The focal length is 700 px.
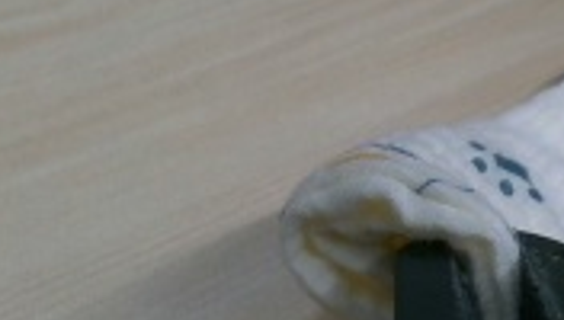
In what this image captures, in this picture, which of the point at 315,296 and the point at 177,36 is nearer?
the point at 315,296

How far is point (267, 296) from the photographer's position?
0.150 metres

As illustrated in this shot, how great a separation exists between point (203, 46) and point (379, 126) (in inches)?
1.96

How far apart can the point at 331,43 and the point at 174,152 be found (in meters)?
0.060

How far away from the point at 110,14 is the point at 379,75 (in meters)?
0.071

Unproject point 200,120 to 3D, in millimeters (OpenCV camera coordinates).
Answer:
(-19, -9, 177)

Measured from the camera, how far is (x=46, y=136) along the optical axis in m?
0.167

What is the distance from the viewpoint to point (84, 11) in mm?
193

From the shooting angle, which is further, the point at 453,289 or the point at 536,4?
the point at 536,4

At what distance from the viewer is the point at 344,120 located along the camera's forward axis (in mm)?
186

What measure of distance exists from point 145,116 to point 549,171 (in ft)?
0.322

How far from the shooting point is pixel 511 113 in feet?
0.606

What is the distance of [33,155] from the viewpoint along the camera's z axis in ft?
0.536

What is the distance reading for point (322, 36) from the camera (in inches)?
8.05

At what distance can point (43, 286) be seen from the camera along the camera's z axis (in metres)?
0.144

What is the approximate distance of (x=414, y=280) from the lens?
0.309 feet

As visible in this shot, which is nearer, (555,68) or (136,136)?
(136,136)

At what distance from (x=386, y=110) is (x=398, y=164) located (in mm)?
76

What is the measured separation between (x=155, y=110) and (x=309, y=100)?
0.038 meters

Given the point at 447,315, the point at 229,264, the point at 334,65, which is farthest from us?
the point at 334,65

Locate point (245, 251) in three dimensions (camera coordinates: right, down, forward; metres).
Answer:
(-0.008, 0.020, 0.156)

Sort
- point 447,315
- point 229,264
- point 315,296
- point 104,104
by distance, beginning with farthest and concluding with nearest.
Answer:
1. point 104,104
2. point 229,264
3. point 315,296
4. point 447,315

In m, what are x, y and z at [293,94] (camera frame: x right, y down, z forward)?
(0.004, -0.017, 0.188)
